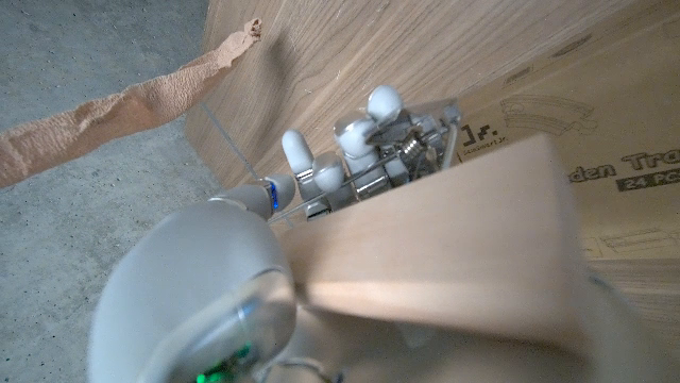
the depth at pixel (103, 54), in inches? 25.9 inches
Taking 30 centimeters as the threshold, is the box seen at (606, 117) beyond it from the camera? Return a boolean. False
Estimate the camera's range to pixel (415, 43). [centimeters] 24.0 centimeters
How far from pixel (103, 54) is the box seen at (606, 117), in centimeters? 100.9 centimeters
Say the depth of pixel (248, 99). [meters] 0.446 meters
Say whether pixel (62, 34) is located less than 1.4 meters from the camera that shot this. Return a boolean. True
